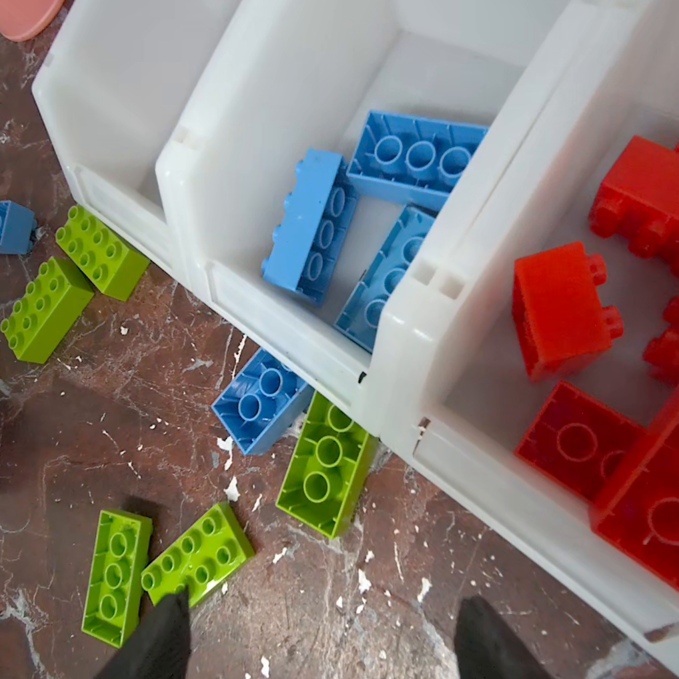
If you're looking at the lime green lego located at [210, 551] in the image and want to look at the green brick located at [321, 487] next, which way do you shift your gaze, left or right?
(a) left (b) right
b
Would the left-right distance between the lime green lego located at [210, 551] and the green brick located at [321, 487] start shrinking if the lime green lego located at [210, 551] rolled toward the right of the picture?
(a) yes (b) no
a
If rows were numbered upward starting from the bottom edge, which of the lime green lego located at [210, 551] or the blue brick located at [308, 237] would be in a lower-numbered row?
(a) the lime green lego (b) the blue brick
a
